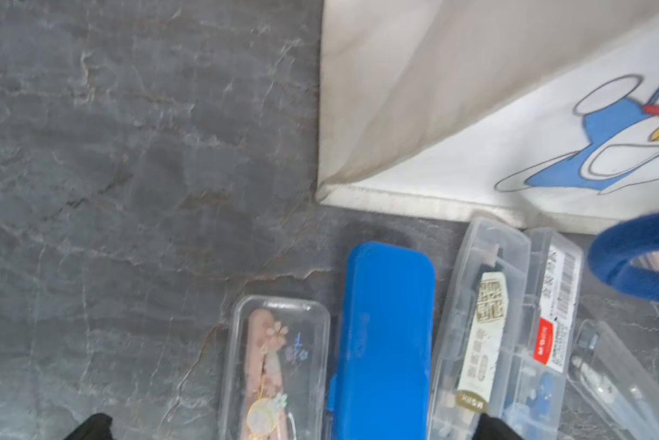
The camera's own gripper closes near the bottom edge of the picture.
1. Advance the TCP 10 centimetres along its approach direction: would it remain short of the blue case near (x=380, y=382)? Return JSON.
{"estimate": false}
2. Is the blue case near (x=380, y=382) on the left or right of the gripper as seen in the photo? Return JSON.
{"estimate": "right"}
